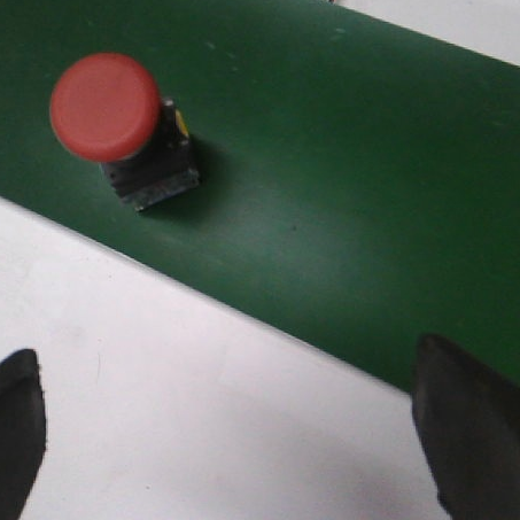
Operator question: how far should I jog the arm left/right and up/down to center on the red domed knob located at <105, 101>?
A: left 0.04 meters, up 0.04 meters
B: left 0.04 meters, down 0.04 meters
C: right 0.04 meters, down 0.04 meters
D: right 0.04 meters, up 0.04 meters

A

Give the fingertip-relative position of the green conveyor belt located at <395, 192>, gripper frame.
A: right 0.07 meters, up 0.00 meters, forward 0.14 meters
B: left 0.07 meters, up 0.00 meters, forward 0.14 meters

A

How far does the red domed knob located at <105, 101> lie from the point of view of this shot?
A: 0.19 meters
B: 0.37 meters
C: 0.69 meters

A

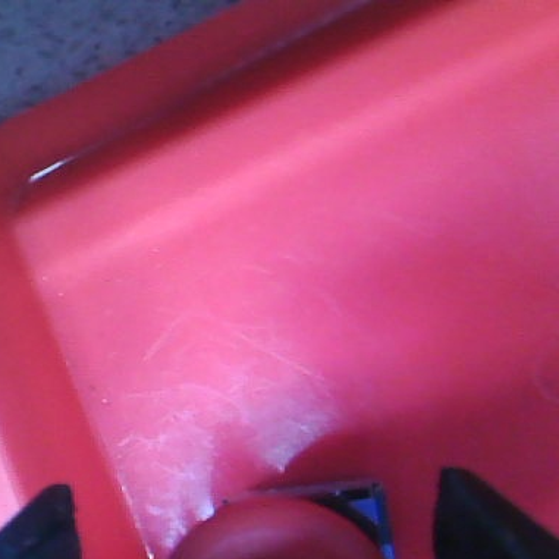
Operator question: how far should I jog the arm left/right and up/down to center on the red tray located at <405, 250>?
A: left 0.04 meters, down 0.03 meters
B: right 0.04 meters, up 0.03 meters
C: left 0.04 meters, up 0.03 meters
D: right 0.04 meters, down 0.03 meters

B

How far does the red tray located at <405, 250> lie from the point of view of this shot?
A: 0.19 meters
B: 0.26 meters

A

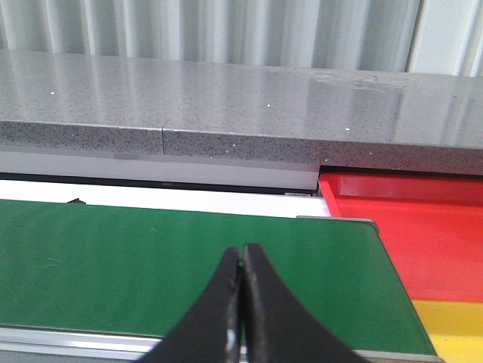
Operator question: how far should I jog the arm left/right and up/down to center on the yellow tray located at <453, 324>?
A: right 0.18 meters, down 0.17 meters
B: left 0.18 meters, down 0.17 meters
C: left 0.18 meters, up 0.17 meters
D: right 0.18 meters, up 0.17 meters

A

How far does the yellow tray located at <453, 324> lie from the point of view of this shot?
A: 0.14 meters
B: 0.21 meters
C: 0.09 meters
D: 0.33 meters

D

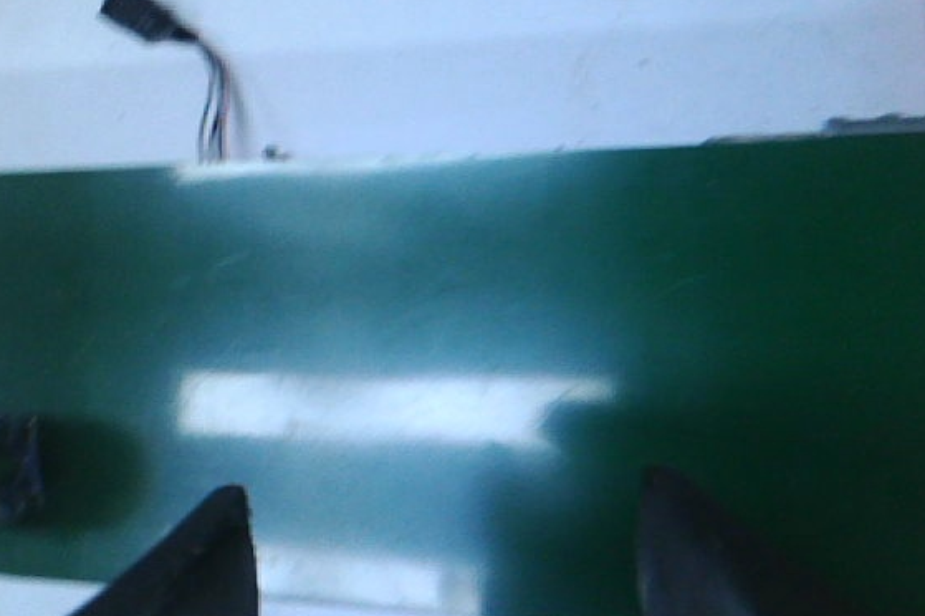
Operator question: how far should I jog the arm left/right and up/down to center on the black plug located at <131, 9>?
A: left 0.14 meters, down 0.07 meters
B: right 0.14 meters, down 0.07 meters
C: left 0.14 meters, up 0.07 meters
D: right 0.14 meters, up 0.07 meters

C

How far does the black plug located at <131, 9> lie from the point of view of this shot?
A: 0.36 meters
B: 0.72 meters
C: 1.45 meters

A

